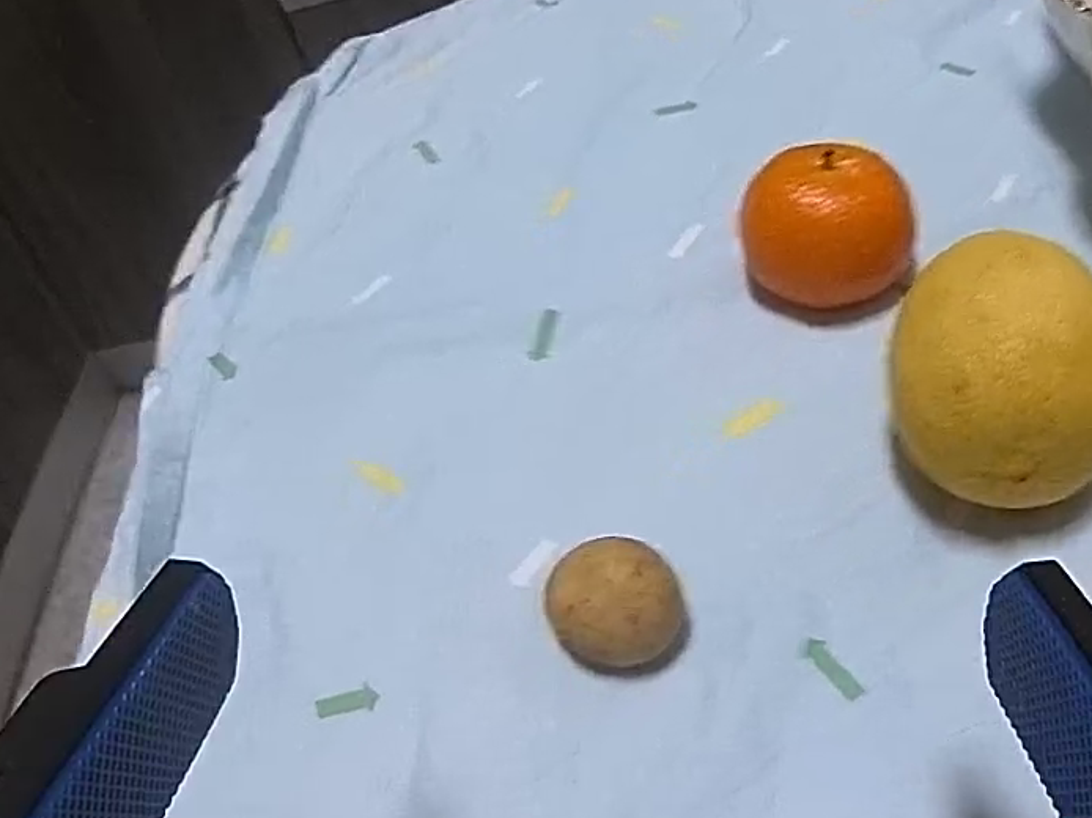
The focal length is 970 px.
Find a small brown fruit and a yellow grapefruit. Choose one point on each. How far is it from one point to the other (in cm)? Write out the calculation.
Small brown fruit: pixel (617, 604), depth ≈ 17.9 cm
Yellow grapefruit: pixel (1009, 365), depth ≈ 17.2 cm
Difference across the image ≈ 8.7 cm
Depth difference = 17.9 − 17.2 = 0.7 cm
Total distance = √(difference across the image² + depth difference²) = √(8.7² + 0.7²) = 8.7 cm
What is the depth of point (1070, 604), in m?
0.095
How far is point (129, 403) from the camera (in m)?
1.022
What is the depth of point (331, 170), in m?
0.346
